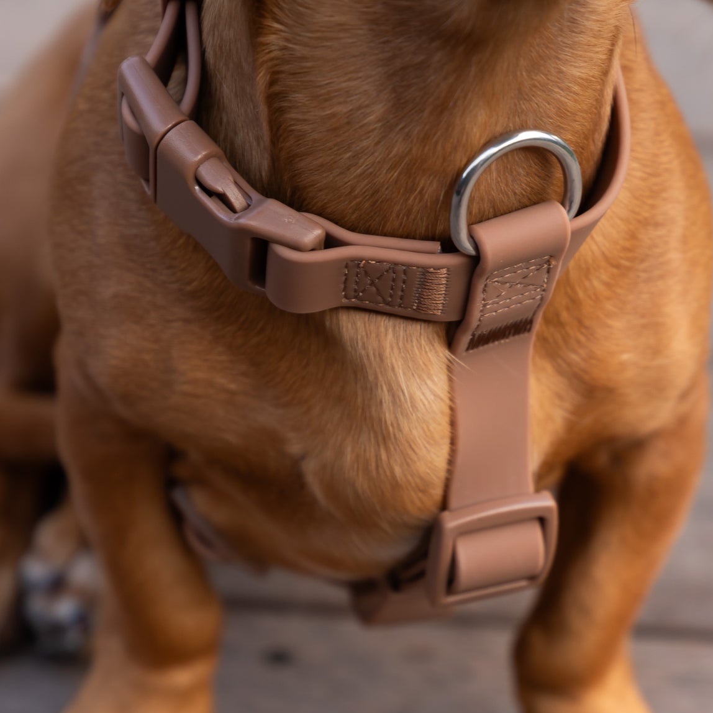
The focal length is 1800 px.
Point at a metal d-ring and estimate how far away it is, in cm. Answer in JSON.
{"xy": [494, 154], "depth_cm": 40.5}
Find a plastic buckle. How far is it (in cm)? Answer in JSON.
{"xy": [487, 525], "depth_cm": 46.5}
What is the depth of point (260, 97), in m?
0.408
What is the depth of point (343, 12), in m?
0.394
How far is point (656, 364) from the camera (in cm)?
46.8
